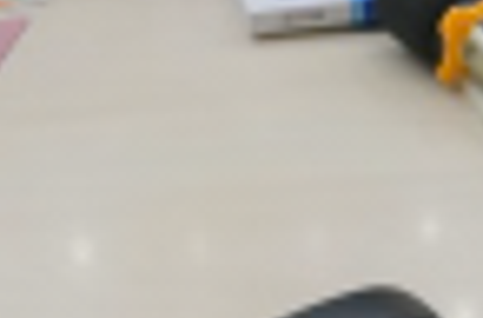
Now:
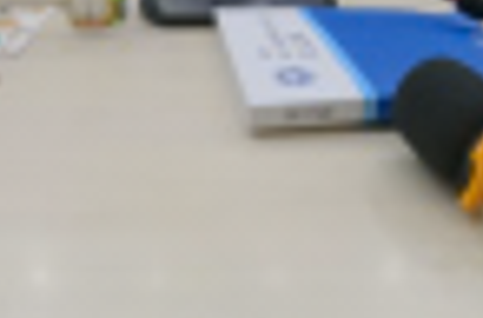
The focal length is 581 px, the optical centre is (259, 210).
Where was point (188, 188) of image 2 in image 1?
[198, 81]
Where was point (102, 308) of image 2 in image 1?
[123, 167]
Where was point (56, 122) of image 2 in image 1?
[82, 45]
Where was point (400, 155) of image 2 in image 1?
[387, 47]
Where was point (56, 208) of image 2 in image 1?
[84, 104]
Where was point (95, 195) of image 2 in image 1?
[118, 92]
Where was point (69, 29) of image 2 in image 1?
out of view
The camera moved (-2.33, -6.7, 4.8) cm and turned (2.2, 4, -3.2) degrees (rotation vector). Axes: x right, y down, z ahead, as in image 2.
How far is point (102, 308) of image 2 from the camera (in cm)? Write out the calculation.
Same point in image 1: (123, 167)
Lens distortion: too large to triangulate
Depth by eye ≈ 28.5 cm
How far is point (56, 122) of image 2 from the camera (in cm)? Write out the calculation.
Same point in image 1: (82, 45)
Lens distortion: too large to triangulate
Depth by eye ≈ 42.3 cm
